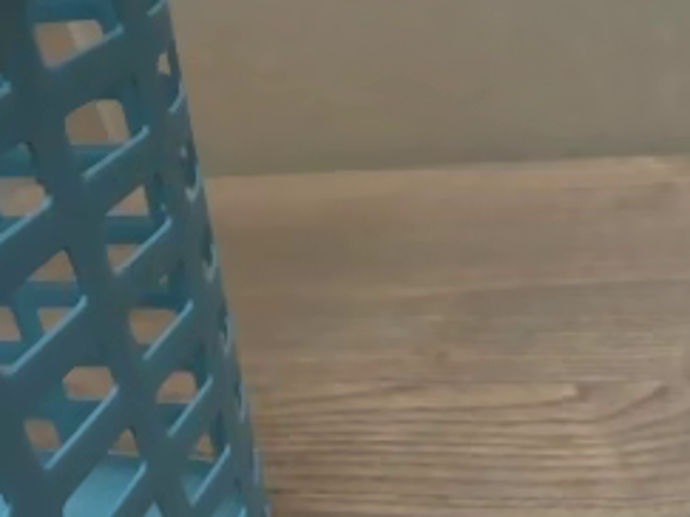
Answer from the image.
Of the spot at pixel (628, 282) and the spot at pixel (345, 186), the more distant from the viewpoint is the spot at pixel (345, 186).
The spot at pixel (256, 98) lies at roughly 0.70 m from the camera.
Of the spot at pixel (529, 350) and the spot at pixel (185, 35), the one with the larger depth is the spot at pixel (185, 35).
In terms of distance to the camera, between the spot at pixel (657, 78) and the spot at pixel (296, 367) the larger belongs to the spot at pixel (657, 78).
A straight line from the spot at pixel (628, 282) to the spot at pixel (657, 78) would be 0.19 m long.
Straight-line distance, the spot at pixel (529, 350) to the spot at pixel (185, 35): 0.39 m.
